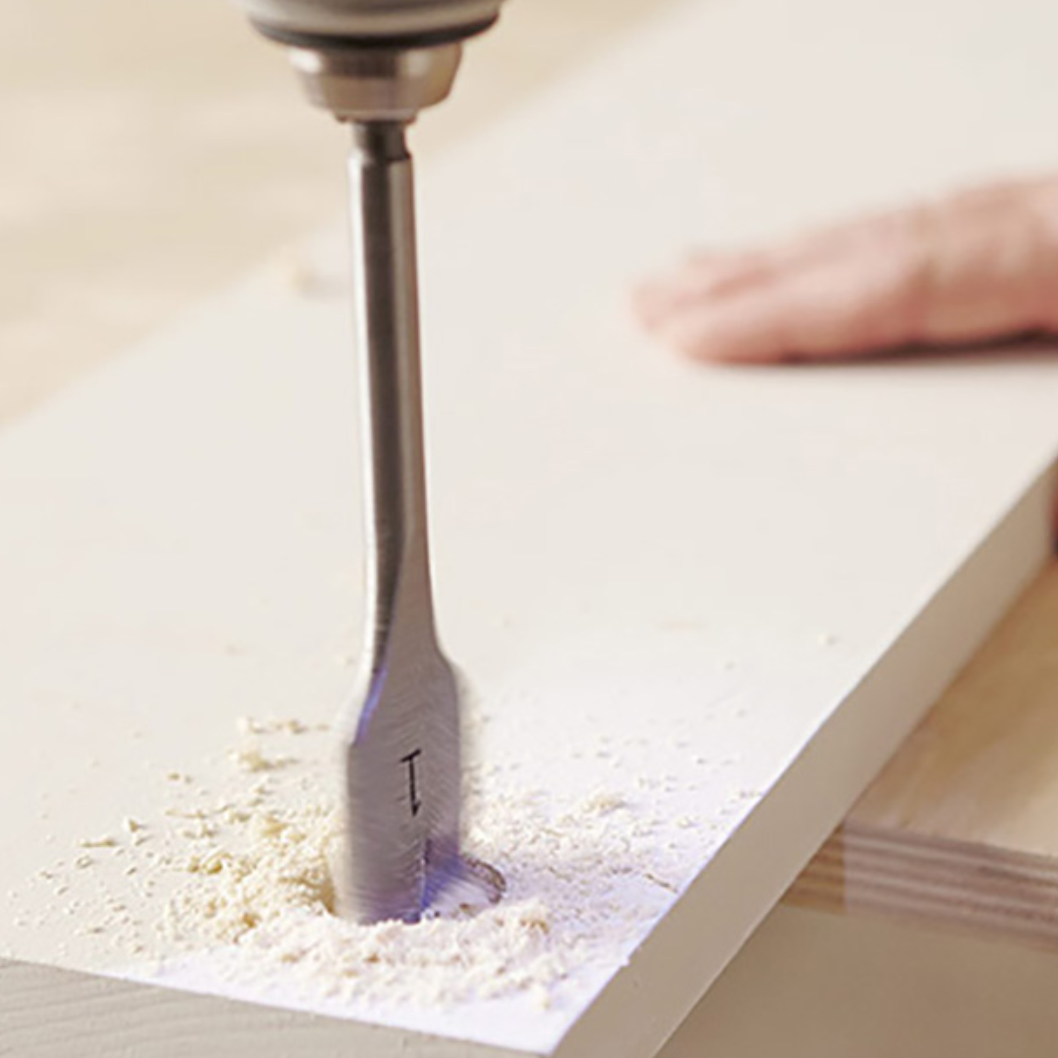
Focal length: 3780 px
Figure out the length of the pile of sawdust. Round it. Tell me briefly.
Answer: I make the pile of sawdust about 0.10 meters.
